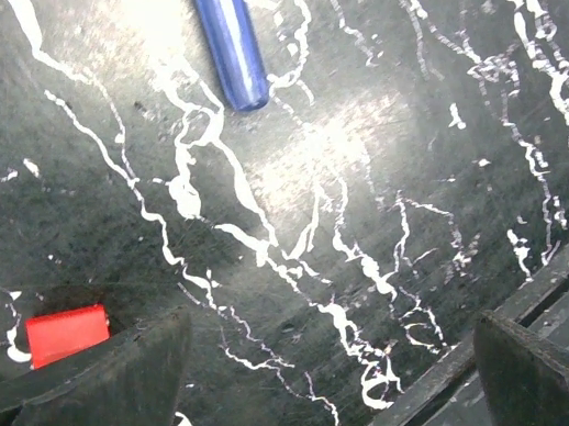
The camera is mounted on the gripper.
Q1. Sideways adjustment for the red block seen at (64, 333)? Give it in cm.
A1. From here, 11.3 cm left.

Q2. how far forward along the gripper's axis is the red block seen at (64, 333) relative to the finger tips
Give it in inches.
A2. It's 0.9 in.

